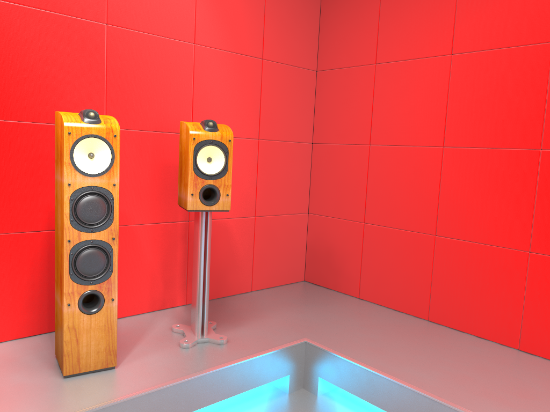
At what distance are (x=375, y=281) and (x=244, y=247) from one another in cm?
86

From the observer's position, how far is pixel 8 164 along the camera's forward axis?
2100 mm

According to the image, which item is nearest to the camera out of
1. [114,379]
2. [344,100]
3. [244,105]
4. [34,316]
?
[114,379]

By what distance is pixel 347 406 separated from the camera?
225 cm

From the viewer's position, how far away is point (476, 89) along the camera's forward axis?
8.19 ft

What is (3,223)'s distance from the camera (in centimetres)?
211

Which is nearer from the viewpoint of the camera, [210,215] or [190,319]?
[210,215]

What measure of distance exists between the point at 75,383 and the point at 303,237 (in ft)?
6.31

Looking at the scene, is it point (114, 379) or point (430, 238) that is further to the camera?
point (430, 238)

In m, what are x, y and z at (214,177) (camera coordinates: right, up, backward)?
(-0.28, 0.13, -2.17)

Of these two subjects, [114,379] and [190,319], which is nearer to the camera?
[114,379]

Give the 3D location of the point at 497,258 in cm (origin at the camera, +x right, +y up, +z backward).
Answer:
(114, -27, -245)

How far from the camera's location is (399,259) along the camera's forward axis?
288 cm

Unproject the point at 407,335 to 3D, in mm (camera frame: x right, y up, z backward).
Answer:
(699, -682, -2516)

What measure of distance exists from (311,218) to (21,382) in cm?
209

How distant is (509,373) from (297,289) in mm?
1458

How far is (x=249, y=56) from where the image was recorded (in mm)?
2917

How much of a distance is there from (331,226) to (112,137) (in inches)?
70.7

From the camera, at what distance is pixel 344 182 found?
125 inches

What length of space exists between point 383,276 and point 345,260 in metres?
0.31

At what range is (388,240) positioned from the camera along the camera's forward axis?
9.63 ft

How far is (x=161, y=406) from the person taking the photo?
184cm

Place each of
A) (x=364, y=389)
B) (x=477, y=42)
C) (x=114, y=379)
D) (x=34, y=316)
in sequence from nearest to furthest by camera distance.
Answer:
(x=114, y=379), (x=364, y=389), (x=34, y=316), (x=477, y=42)
